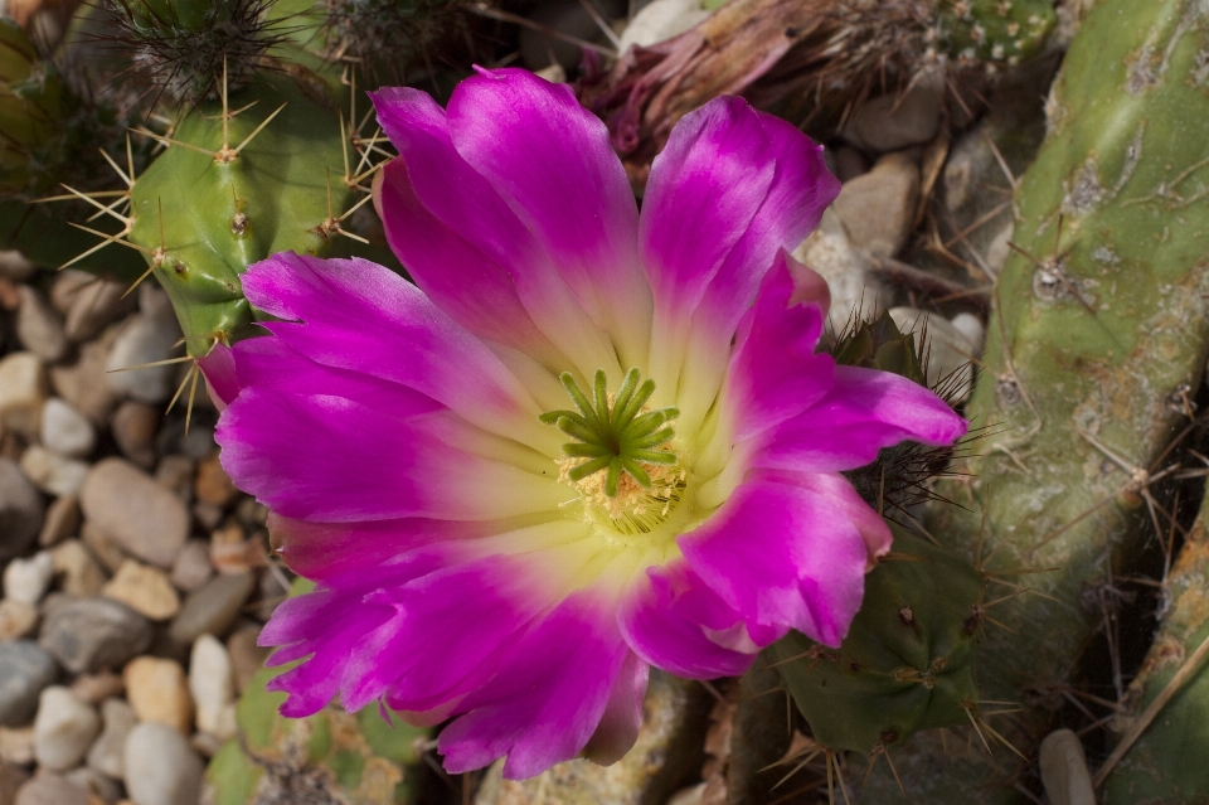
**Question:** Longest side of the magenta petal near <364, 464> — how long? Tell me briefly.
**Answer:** That's around 38mm.

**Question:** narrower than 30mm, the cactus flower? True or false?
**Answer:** False

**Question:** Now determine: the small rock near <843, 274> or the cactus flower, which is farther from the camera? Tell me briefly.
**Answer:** The small rock is further.

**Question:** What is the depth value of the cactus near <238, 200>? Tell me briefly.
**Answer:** 211mm from the camera.

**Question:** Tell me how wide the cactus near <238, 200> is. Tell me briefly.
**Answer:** I'd put it at 31mm.

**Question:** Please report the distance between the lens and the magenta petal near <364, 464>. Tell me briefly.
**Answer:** Approximately 188mm.

